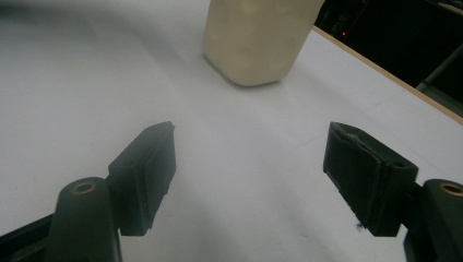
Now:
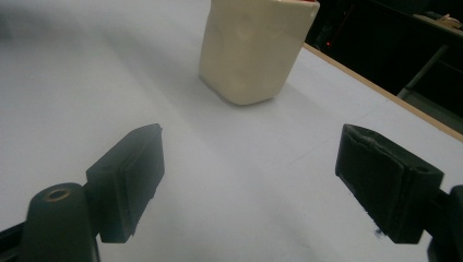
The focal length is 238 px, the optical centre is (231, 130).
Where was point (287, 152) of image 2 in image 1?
[291, 137]
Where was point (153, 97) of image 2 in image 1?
[153, 74]
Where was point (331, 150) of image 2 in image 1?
hidden
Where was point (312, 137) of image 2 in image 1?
[320, 123]
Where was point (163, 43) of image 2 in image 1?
[168, 21]
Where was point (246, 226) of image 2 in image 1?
[241, 210]
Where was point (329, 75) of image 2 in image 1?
[342, 62]
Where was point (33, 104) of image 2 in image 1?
[27, 75]
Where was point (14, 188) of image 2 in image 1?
[0, 158]
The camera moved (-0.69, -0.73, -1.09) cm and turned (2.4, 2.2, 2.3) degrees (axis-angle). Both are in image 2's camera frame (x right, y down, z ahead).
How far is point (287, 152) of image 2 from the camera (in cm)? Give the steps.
In image 1: (291, 137)
Lens distortion: small
Corrected for the turn = (291, 137) rotated by (-2.4, -2.2, -2.3) degrees = (282, 145)
Parallax in y = 145 - 152 = -7 px, too small to triangulate
Depth ≈ 22.0 cm
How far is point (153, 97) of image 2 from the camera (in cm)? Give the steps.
In image 1: (153, 74)
Lens distortion: small
Corrected for the turn = (153, 74) rotated by (-2.4, -2.2, -2.3) degrees = (141, 87)
Parallax in x = 141 - 153 = -12 px
Pixels from centre = 141 - 231 = -90 px
Depth = (focal length × move right - pixels from centre × move ahead) / parallax = (238 × (-0.69) - (-90) × (-1.09)) / (-12) = (-164.22 - 98.1) / (-12) = -262.32 / (-12) = 21.9 cm
